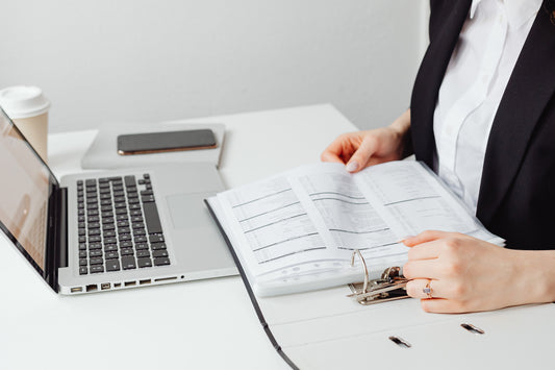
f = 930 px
> When you look at this picture and think about how far things are from the camera, which would you say is nearer, the black smartphone near (165, 142) or the spot at (495, 263)?
The spot at (495, 263)
> So how far is the laptop hinge near (56, 238) from the black smartphone near (165, 142)?
Around 13.1 inches
> Give me the range from the camera to the laptop hinge near (56, 238).
Around 44.9 inches
> Tell me how far it is between the laptop keyboard near (119, 225) and the spot at (495, 263).
Around 18.4 inches
> Find the real distance, not the image one, between the spot at (167, 196) and the spot at (527, 183).
Around 18.5 inches
> Work out how far the laptop keyboard near (119, 225) is from the camera's viewpoint.
Around 46.0 inches
> Depth of the spot at (167, 196) from the viewer?
Around 49.2 inches
